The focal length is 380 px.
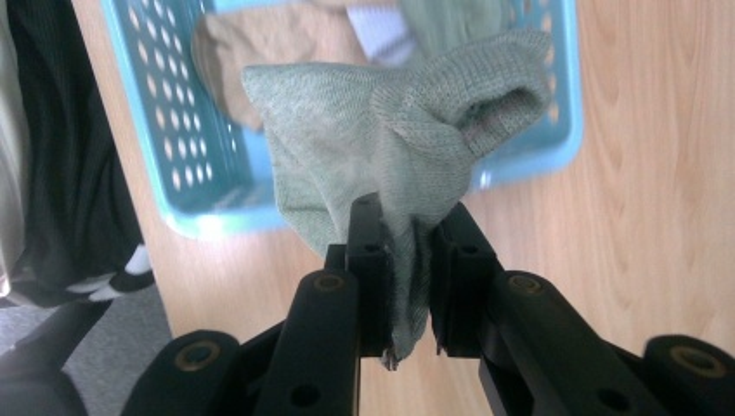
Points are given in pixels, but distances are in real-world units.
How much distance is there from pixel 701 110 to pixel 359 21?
0.273 m

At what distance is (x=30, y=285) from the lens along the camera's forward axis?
0.326m

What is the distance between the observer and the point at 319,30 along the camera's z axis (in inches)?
9.39

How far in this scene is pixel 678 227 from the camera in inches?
12.05

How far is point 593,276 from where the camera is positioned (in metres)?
0.304

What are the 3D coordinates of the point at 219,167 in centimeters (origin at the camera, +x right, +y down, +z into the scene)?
(-9.5, -2.6, 24.1)

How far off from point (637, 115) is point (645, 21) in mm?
66

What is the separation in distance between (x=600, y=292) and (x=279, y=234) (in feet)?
0.857

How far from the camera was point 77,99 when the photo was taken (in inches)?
10.23

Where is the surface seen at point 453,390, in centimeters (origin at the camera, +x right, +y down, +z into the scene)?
(7.0, 14.9, 30.5)

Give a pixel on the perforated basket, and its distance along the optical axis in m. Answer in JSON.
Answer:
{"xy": [163, 130], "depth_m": 0.181}

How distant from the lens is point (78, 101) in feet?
0.855

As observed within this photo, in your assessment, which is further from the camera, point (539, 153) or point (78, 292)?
point (78, 292)

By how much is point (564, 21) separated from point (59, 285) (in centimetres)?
41.6

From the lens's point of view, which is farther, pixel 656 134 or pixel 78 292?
pixel 78 292

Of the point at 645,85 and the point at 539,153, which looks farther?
the point at 645,85

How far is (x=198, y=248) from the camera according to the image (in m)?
0.258

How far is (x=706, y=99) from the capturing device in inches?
11.37

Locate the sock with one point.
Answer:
(390,156)
